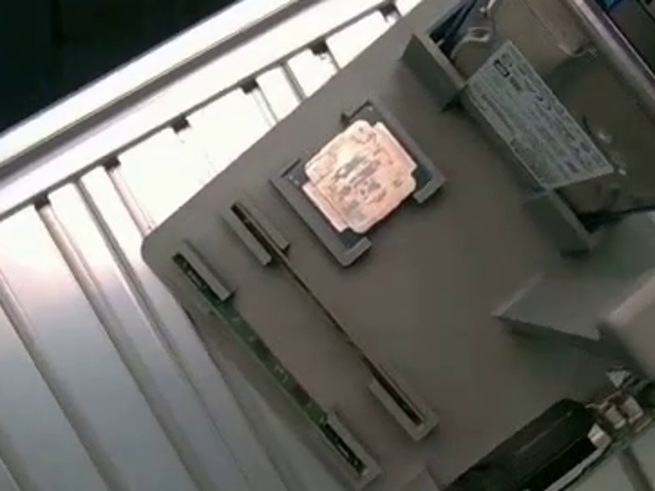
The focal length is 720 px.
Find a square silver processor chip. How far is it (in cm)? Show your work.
Position in the image: (362, 176)
Opposite edges: (320, 211), (400, 143)
Apparent size = √((400 - 320)² + (211 - 143)²) = 105 px
Real size ≈ 5.0 cm
Depth = focal length · real size / apparent size = 720 · 5.0 / 105 = 34.3 cm
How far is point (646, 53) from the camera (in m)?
0.208
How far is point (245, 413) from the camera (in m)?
0.365
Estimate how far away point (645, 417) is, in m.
0.286
